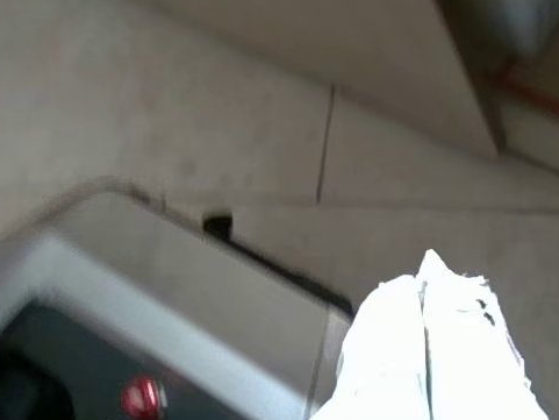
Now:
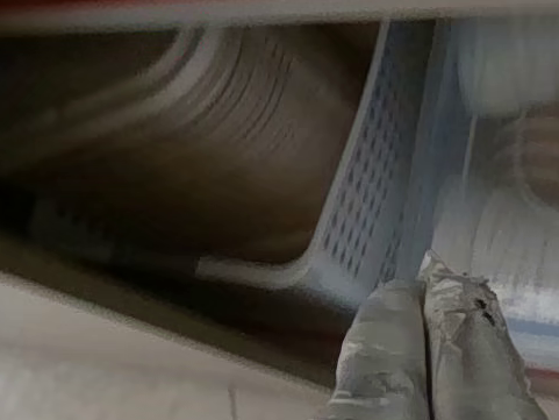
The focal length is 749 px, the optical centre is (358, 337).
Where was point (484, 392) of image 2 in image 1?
on the gripper
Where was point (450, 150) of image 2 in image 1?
out of view
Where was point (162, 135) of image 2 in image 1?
out of view
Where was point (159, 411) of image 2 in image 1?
[251, 99]
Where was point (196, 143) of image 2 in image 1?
out of view
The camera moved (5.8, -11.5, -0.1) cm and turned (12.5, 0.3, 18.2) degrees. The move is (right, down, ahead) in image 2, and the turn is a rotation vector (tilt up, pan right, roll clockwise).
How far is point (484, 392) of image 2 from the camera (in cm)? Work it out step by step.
Same point in image 1: it moves with the camera, so can't triangulate
Depth ≈ 9.6 cm
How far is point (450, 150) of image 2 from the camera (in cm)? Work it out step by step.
Same point in image 1: out of view, so can't triangulate
Depth ≈ 46.1 cm
